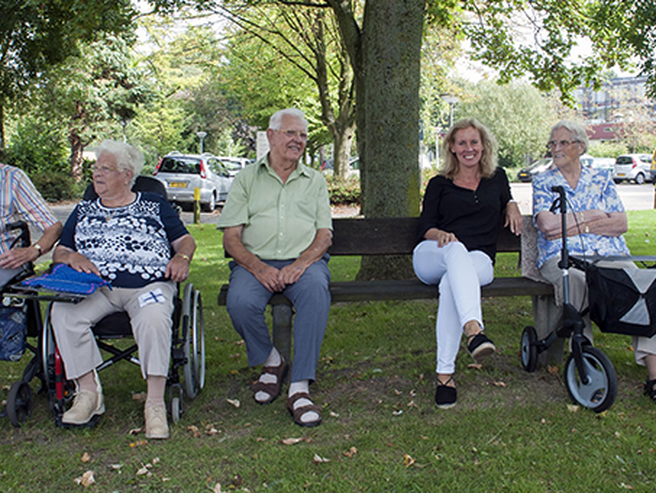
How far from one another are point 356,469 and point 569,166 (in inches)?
96.9

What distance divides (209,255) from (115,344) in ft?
17.5

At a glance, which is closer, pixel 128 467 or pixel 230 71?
pixel 128 467

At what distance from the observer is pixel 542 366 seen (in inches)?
189

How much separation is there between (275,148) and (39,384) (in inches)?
76.9

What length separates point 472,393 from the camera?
4.40m

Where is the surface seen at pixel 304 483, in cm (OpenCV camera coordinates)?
(-10, 98, 331)

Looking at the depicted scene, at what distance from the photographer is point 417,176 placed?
252 inches

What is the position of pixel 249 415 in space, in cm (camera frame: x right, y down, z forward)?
(-41, 89, 419)

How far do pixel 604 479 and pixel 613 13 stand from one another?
7.91 metres

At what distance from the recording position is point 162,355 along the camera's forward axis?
3961 mm

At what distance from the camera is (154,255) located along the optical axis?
4286 millimetres

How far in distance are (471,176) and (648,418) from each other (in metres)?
1.78

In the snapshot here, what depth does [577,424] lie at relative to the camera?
12.8 ft

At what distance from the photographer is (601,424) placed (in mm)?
3875

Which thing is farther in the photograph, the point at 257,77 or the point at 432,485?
the point at 257,77

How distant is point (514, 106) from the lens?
58.2 meters

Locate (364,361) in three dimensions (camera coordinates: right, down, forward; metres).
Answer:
(0.23, 0.73, 5.05)

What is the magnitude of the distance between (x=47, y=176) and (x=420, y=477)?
915 inches

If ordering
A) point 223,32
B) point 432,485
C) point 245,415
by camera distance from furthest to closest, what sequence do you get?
point 223,32 > point 245,415 > point 432,485

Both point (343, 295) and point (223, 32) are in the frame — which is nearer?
point (343, 295)

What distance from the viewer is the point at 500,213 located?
16.4ft

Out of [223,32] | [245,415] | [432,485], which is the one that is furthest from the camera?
[223,32]
